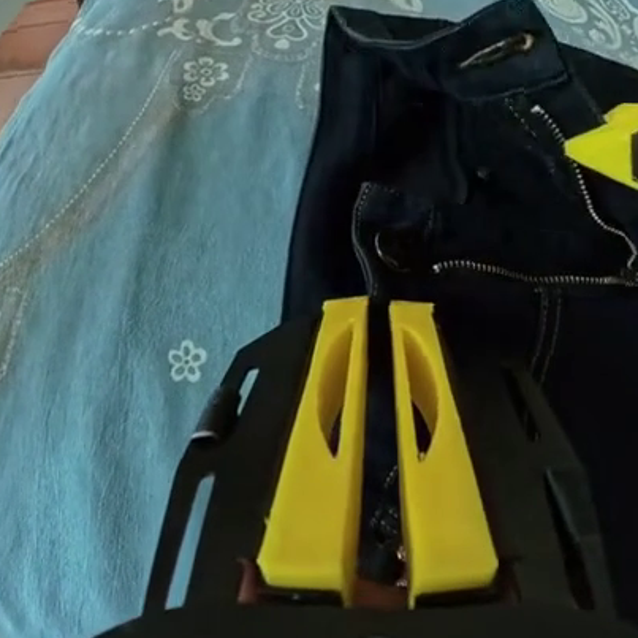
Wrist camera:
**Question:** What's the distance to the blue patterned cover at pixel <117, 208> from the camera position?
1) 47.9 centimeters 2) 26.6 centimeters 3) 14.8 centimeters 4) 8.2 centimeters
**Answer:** 2) 26.6 centimeters

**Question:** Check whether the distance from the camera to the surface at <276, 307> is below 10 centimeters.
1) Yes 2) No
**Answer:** 2) No

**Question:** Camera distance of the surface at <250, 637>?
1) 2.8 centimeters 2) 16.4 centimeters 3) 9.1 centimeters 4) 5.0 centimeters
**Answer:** 4) 5.0 centimeters

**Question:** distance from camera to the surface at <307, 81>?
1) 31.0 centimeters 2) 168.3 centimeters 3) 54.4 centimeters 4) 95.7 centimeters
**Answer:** 1) 31.0 centimeters

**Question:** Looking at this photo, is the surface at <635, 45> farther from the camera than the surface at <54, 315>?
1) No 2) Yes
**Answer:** 2) Yes

